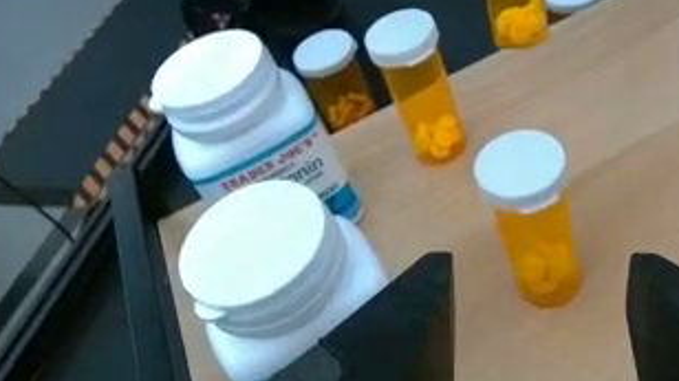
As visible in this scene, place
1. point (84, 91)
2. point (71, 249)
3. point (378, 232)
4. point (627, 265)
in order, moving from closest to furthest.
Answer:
point (627, 265) → point (378, 232) → point (71, 249) → point (84, 91)

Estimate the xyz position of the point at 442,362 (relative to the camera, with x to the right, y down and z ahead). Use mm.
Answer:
(13, 22, 90)

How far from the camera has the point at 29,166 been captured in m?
2.15

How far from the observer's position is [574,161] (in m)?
0.27

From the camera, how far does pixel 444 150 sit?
29.1 cm

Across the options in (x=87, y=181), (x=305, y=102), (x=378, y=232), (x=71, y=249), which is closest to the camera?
(x=305, y=102)

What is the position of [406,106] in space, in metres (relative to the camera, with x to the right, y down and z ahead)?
(0.027, -0.033, 0.277)

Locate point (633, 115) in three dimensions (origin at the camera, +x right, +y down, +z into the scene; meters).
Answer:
(0.120, -0.031, 0.275)

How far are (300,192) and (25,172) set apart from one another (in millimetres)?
2114

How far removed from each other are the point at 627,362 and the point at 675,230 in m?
0.05

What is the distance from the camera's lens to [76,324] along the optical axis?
0.52m

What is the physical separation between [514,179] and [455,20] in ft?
1.42

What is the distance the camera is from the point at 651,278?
0.09 meters

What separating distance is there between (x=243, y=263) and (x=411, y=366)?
10.9cm

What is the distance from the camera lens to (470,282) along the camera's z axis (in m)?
0.25

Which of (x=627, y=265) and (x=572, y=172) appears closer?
(x=627, y=265)

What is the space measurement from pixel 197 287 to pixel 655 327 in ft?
0.39

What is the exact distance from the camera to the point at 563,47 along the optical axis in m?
0.32

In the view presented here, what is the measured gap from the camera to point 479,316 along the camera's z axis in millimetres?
241

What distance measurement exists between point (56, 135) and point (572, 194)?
214.2 centimetres

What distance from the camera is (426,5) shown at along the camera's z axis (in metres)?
0.63

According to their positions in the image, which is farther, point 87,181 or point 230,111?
point 87,181

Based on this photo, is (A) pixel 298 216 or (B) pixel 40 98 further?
(B) pixel 40 98
